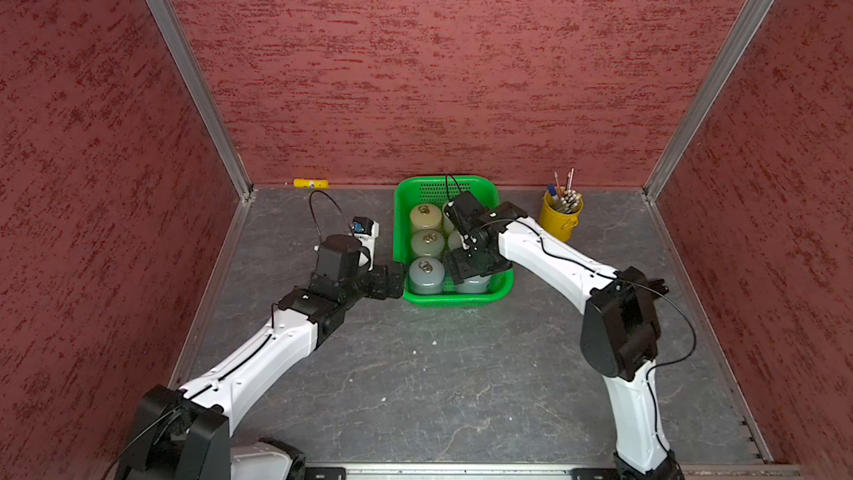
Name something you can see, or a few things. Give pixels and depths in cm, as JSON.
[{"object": "green canister", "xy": [426, 243], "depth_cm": 99.7}, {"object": "yellow pen cup", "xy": [562, 224], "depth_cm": 105.1}, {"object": "pens in cup", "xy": [566, 200], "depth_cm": 97.6}]
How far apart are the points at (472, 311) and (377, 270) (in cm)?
31.9
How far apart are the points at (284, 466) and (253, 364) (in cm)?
23.7
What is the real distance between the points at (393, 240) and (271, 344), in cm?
48.8
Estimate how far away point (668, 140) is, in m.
1.14
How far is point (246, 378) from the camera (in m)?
0.48
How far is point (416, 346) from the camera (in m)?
0.93
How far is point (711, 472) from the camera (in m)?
0.79
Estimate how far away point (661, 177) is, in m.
1.23
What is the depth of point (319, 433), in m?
0.82
